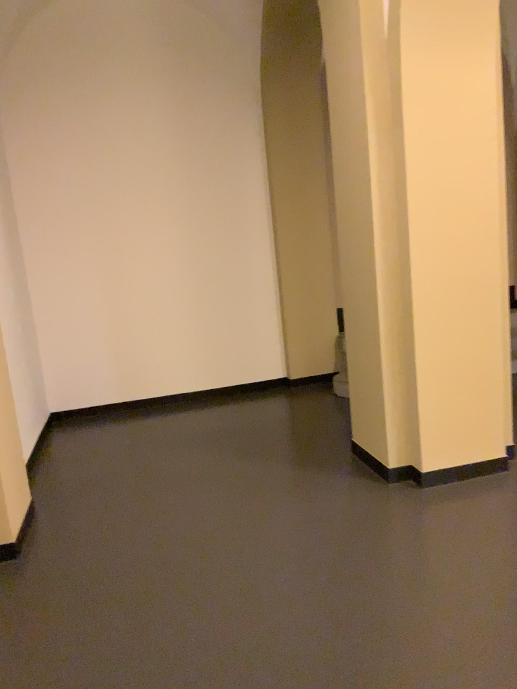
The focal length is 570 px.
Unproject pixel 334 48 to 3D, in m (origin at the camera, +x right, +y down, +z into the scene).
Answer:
(0.40, -1.52, 3.03)

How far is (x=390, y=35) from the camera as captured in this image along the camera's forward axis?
2832 mm

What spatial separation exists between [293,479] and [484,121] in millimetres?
2275

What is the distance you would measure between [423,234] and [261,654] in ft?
6.91

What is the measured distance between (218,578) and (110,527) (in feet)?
2.79

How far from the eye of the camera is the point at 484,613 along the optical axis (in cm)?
212

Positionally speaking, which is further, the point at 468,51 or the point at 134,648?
the point at 468,51

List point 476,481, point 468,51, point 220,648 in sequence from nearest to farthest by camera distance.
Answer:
point 220,648 < point 468,51 < point 476,481

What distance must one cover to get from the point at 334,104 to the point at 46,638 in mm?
2875

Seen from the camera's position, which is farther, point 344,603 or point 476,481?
point 476,481

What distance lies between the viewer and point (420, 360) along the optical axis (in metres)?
3.06

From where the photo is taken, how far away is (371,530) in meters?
2.80

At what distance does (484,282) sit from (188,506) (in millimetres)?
2060

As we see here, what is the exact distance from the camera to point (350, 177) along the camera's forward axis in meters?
3.25

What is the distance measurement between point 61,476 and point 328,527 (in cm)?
196

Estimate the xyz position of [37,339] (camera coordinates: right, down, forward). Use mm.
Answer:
(-1877, 19, 4898)

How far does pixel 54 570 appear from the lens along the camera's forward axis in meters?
2.71

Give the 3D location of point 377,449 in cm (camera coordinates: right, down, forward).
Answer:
(72, 68, 344)

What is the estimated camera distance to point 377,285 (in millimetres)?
3172

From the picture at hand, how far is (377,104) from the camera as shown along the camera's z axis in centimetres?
300

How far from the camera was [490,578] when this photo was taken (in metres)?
2.32

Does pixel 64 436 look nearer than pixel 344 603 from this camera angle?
No

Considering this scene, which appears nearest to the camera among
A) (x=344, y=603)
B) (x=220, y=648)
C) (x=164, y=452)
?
(x=220, y=648)
